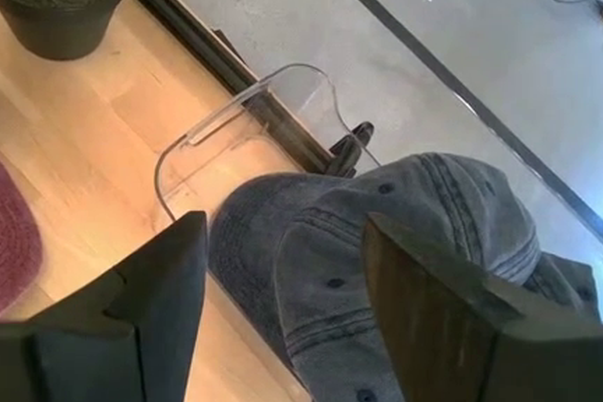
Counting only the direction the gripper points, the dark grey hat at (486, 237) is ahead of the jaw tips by 0.11 m.
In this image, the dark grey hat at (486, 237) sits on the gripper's right.
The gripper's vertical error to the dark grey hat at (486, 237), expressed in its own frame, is 0.06 m down.
